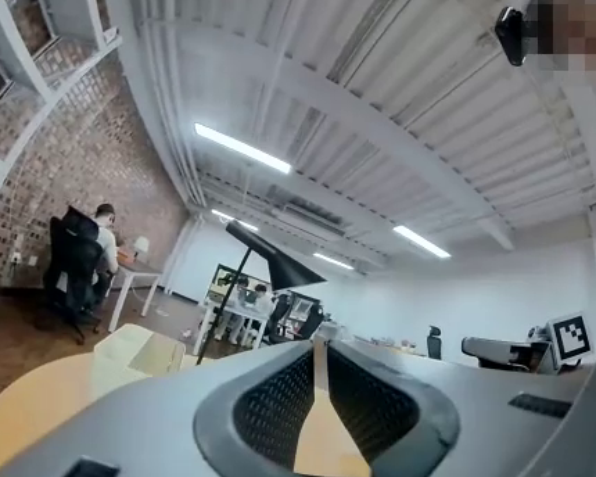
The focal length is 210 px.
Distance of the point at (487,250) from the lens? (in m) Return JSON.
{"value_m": 3.050}
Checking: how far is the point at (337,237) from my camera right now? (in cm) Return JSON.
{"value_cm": 471.4}
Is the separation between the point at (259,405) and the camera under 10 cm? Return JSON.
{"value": true}
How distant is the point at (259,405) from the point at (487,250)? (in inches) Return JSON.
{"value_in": 183.6}
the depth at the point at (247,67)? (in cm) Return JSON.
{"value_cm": 152.9}
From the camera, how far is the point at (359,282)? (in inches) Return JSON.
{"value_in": 226.3}
